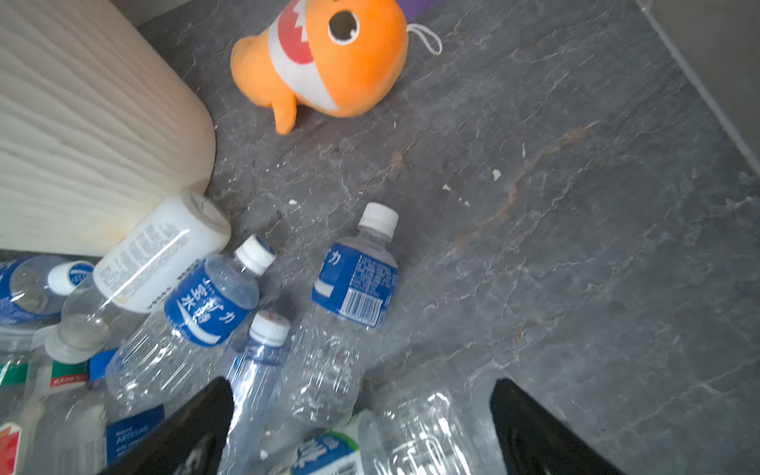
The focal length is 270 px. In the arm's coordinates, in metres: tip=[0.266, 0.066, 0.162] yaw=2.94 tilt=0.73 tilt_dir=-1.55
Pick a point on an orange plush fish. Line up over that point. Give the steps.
Orange plush fish: at (325, 60)
Spot straight below the gripper: (393, 339)
Gap right in the picture ≈ -0.039 m
Gap up in the picture ≈ 0.206 m
Picture right, in the arm's axes = (cos(yaw), sin(yaw)) = (cos(2.94), sin(2.94)) = (-0.980, 0.200)
Picture up, in the arm's axes = (-sin(yaw), cos(yaw)) = (-0.200, -0.980)
Move = gap right × picture right + gap up × picture up = -0.039 × (-0.980, 0.200) + 0.206 × (-0.200, -0.980) = (-0.003, -0.210) m
Goal = tip + move = (0.266, 0.066) + (-0.003, -0.210) = (0.263, -0.144) m
Distance to move = √((-0.003)² + (-0.210)²) = 0.210 m
Lined up before the move (within 0.02 m)? 0.210 ≥ 0.02, so no
